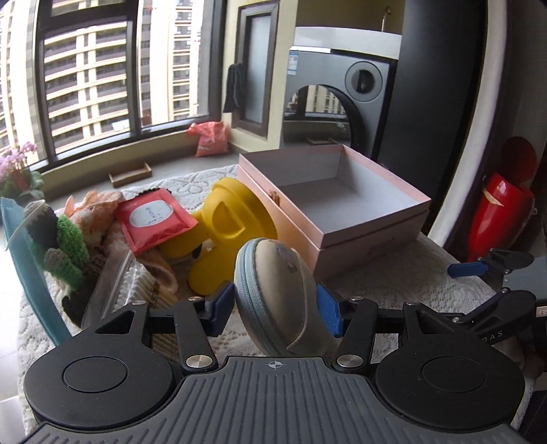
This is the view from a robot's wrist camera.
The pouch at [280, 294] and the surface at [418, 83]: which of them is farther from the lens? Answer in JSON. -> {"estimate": "surface at [418, 83]"}
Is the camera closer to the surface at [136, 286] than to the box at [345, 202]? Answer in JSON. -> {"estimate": true}
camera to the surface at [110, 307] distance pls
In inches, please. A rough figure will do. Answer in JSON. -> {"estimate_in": 5}
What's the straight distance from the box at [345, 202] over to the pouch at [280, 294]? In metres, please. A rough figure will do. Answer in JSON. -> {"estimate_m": 0.31}
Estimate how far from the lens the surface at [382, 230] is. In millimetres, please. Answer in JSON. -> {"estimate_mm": 253}
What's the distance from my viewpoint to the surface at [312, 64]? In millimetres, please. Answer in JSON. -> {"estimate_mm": 1061}
